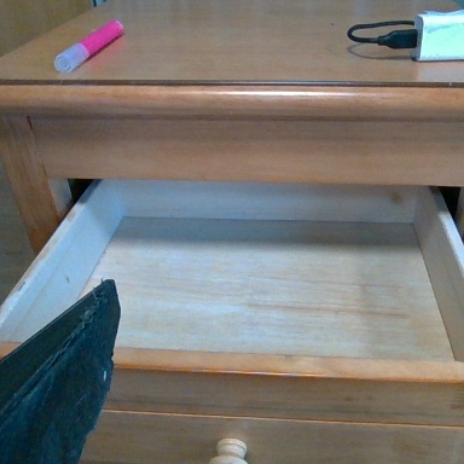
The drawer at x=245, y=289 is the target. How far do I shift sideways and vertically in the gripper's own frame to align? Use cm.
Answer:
Left by 3.1 centimetres, down by 24.4 centimetres.
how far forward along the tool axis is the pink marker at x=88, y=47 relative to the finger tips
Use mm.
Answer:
352 millimetres.
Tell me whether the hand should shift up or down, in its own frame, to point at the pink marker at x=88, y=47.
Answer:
Down.
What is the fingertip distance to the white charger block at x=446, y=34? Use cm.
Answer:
34.7 centimetres.
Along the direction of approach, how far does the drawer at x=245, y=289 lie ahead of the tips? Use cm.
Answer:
26.8 centimetres.
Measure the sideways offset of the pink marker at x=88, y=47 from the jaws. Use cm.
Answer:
Left by 16.9 centimetres.
